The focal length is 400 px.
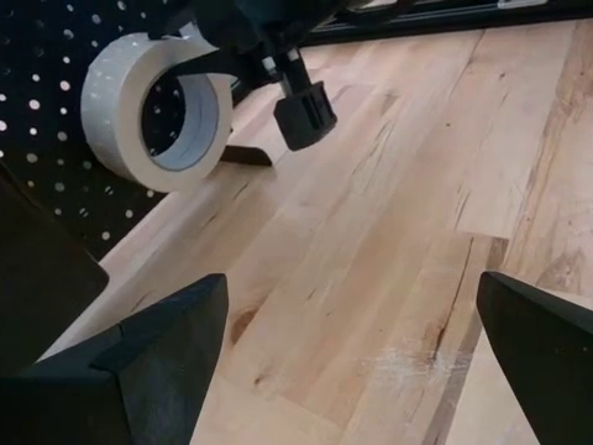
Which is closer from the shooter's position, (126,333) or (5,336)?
(126,333)

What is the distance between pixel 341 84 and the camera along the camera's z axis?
0.47 meters

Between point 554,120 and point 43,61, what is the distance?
0.37 metres

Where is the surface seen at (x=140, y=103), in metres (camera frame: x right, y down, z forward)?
(-0.105, -0.081, 0.278)

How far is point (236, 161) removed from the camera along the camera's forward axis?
41.1 centimetres

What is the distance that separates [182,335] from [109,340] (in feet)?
0.05

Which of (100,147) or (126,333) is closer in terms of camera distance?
(126,333)

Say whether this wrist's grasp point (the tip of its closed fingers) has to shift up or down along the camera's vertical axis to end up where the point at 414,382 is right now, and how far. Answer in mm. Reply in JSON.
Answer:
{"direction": "down", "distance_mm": 59}

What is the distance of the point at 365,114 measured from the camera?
402mm

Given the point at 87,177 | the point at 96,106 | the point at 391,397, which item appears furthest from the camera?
the point at 87,177

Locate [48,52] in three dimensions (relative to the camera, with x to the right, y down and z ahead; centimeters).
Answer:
(-16.7, -11.5, 28.0)

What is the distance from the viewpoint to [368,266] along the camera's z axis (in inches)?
10.11

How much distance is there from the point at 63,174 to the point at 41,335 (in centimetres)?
12.7

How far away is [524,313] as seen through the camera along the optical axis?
0.09m

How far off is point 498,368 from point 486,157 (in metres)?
0.17

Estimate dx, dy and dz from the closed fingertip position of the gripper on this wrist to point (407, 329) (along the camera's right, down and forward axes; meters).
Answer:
(0.044, 0.038, 0.107)

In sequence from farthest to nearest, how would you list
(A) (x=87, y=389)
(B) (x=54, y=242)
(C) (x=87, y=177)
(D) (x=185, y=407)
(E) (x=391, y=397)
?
(C) (x=87, y=177) → (B) (x=54, y=242) → (E) (x=391, y=397) → (D) (x=185, y=407) → (A) (x=87, y=389)

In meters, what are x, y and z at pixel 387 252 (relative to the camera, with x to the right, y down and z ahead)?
(0.060, 0.020, 0.259)

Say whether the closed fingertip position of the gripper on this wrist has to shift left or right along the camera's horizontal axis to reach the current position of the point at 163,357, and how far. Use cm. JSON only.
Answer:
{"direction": "left", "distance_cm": 4.1}

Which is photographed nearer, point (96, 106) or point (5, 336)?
point (5, 336)

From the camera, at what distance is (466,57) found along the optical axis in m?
0.42

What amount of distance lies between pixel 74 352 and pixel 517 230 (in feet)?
0.80

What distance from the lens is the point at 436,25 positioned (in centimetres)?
48.2

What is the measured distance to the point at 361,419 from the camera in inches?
7.46

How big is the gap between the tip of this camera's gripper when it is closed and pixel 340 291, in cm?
14.4

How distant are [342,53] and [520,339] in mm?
516

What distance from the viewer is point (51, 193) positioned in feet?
0.96
